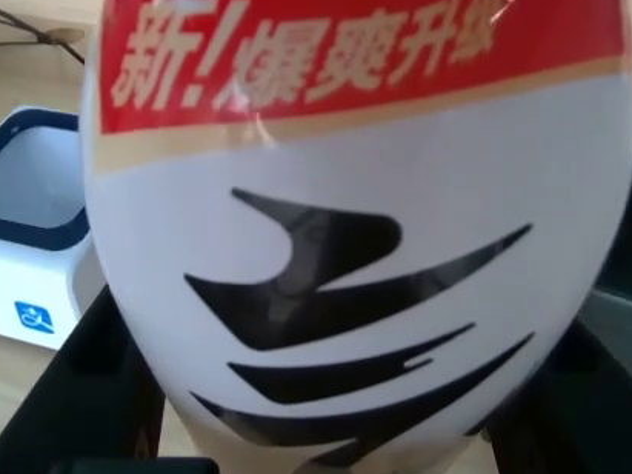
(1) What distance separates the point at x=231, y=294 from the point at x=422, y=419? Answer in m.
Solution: 0.034 meters
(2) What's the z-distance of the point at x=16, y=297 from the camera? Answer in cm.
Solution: 21.8 centimeters
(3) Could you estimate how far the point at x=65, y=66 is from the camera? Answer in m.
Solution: 0.471 meters
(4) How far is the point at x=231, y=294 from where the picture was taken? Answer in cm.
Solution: 6.3 centimeters
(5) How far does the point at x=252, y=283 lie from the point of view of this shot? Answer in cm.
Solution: 6.1 centimeters
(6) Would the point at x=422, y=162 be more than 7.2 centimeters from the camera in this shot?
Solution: Nope
